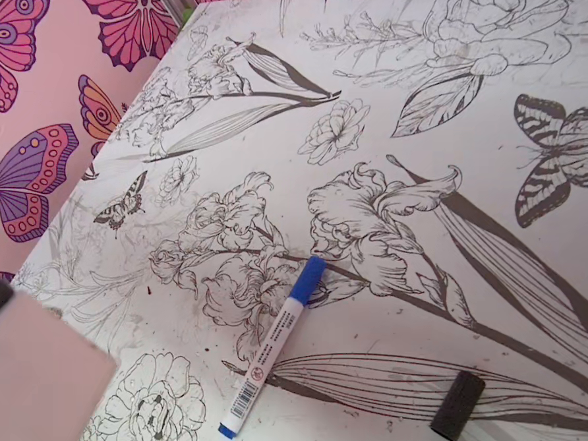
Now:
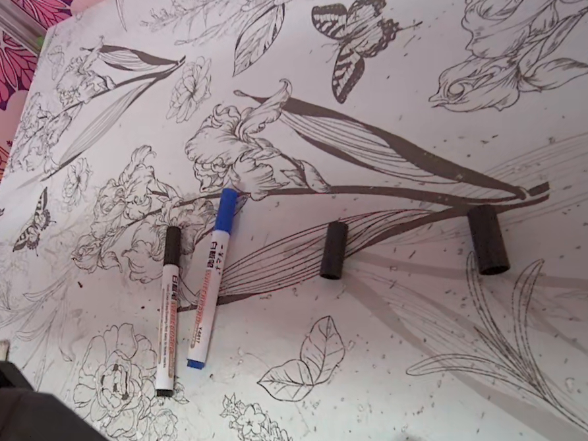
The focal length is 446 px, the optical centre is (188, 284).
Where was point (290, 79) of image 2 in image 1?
[462, 169]
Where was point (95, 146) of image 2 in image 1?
[209, 150]
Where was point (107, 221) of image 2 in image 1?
[197, 236]
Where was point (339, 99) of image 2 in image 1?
[521, 221]
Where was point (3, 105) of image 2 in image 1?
[130, 67]
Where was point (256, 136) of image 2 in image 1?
[398, 219]
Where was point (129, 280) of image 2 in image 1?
[201, 312]
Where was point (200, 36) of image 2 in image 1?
[366, 75]
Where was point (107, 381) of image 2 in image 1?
[145, 409]
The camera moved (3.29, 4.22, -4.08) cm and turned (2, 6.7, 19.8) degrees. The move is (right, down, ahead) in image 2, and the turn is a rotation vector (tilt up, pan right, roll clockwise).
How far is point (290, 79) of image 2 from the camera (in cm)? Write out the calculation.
Match in image 1: (462, 169)
Lens distortion: small, but non-square pixels can throw off triangulation
Depth by eye ≈ 36.3 cm
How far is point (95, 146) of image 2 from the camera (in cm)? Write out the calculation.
Match in image 1: (209, 150)
Lens distortion: small, but non-square pixels can throw off triangulation
Depth by eye ≈ 52.5 cm
